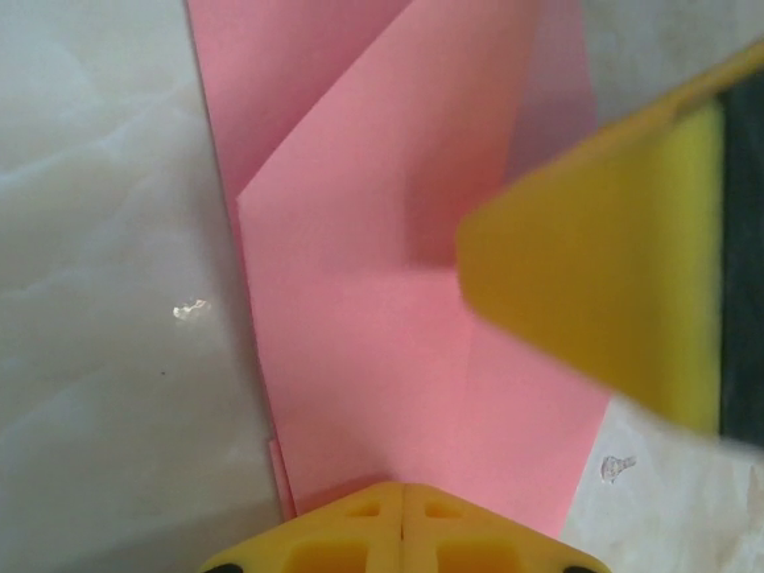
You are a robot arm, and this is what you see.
How far does the TCP still need to travel forward to reach the level of the pink paper sheet at pixel (364,124) in inches?
=> 1.1 in
Based on the wrist camera, what up or down move of the end effector aligns it with the pink paper sheet at pixel (364,124) in inches?
=> 2.5 in up
What's the horizontal offset of the pink paper sheet at pixel (364,124) from the tool tip in this view in inches?
=> 0.3 in left
